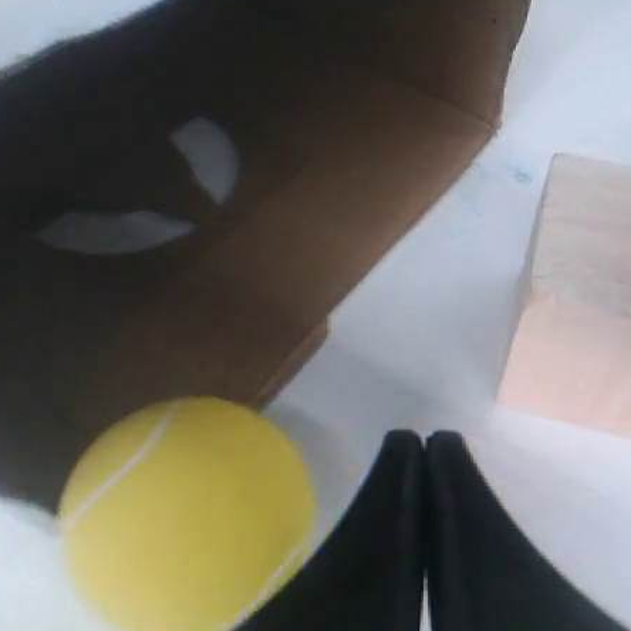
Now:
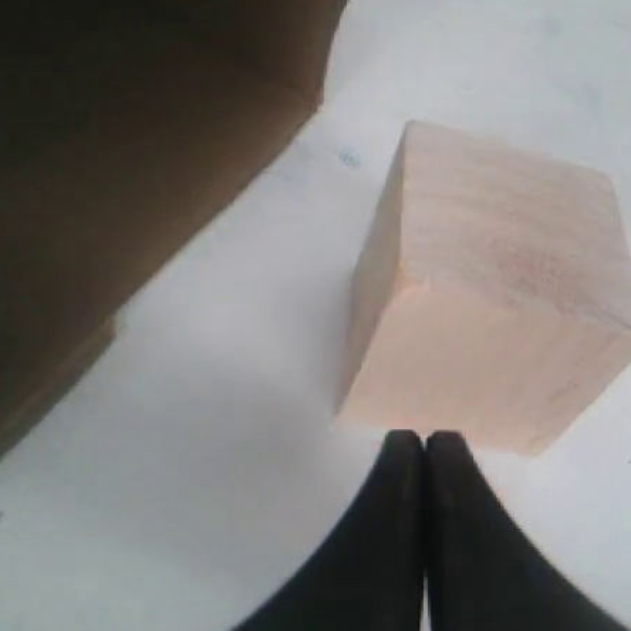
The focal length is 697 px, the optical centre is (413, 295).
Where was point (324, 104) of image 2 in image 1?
[502, 126]
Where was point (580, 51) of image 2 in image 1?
out of view
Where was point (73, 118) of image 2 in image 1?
[302, 160]
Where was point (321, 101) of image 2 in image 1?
[499, 125]
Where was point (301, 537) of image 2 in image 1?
hidden
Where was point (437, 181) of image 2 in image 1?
[571, 208]
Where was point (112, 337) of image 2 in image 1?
[326, 335]
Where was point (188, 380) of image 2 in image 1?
[378, 367]
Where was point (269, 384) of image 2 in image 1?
[440, 373]
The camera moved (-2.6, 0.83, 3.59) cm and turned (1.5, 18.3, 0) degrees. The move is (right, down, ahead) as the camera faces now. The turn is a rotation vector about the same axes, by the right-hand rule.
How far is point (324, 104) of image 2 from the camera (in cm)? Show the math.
Match in image 1: (502, 126)
Lens distortion: small
Without the rotation = (502, 126) rotated by (-1.5, -18.3, 0) degrees = (277, 144)
Parallax in x = 277 − 324 = -47 px
Pixels from centre = 277 − 413 = -136 px
Depth = (focal length × move right − pixels from centre × move ahead) / parallax = (697 × (-2.6) − (-136) × 3.59) / (-47) = (-1812.2 − (-488.24)) / (-47) = -1323.96 / (-47) = 28.2 cm
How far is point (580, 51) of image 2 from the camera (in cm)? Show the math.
Match in image 1: out of view, so can't triangulate
Estimated depth ≈ 38.7 cm
